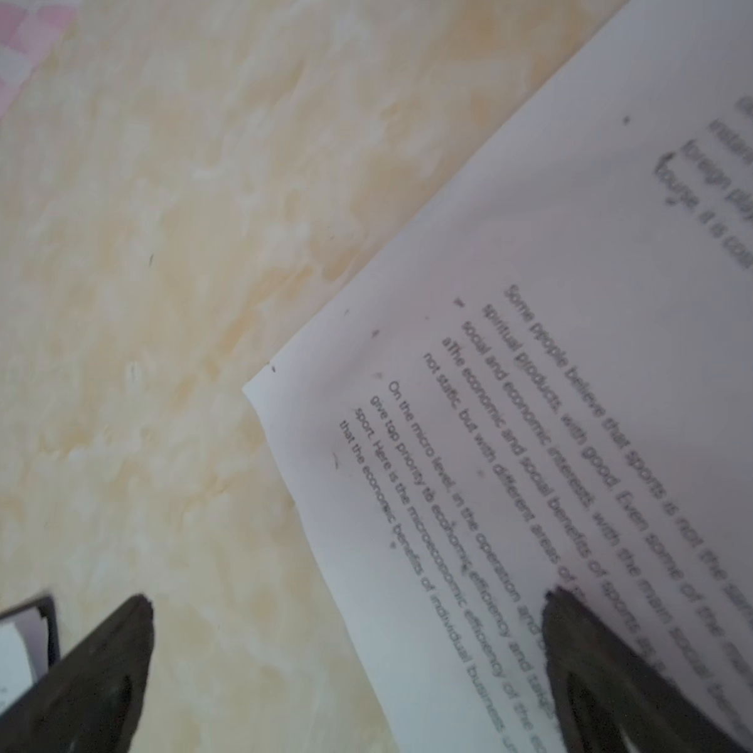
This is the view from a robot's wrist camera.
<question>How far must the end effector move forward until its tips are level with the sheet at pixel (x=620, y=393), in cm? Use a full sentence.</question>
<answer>Along where the gripper points, the separation between its tips and the sheet at pixel (x=620, y=393) is 2.0 cm.</answer>
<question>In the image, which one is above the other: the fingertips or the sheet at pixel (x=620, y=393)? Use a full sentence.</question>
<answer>In the image, the sheet at pixel (x=620, y=393) is above the fingertips.</answer>
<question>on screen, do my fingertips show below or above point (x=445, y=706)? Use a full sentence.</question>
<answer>In the shot, the fingertips are above point (x=445, y=706).</answer>
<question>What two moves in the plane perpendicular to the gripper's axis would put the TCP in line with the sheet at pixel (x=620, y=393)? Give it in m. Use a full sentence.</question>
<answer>Aligning the claw with the sheet at pixel (x=620, y=393) in the gripper's frame takes 0.062 m right and 0.043 m up.</answer>
